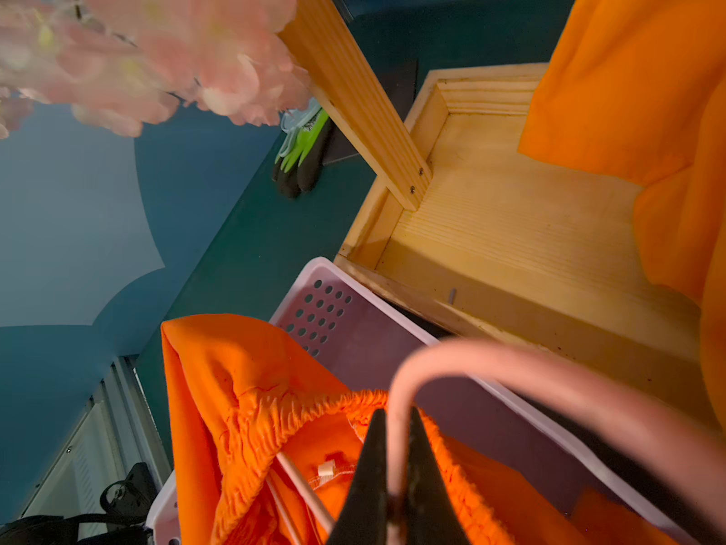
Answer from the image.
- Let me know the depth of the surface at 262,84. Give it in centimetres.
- Around 16.6 centimetres.
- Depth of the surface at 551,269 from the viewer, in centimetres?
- Around 24.3 centimetres.
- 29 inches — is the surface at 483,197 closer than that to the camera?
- Yes.
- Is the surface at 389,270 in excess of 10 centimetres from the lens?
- Yes.
